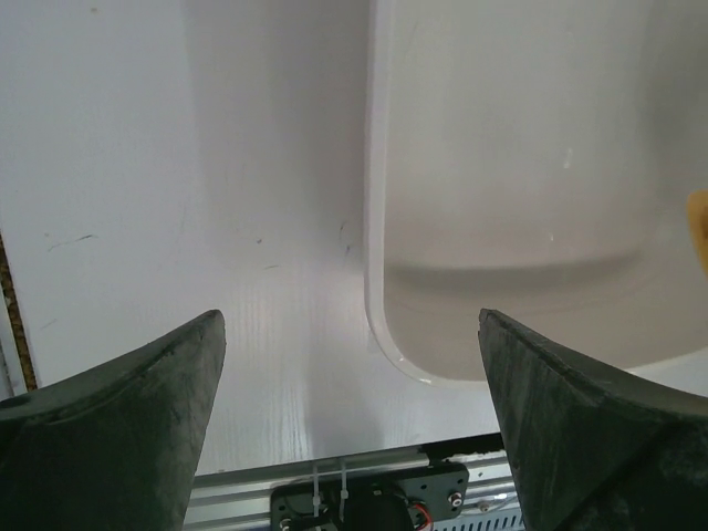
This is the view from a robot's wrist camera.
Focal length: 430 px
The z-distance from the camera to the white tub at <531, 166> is 333 millimeters.
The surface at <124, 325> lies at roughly 310 millimeters from the camera.
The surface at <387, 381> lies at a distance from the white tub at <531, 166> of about 215 millimeters.
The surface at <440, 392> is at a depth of 401 millimeters.
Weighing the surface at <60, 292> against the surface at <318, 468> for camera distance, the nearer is the surface at <60, 292>.
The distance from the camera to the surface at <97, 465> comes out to 76 millimeters.
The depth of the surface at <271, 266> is 317 millimeters.
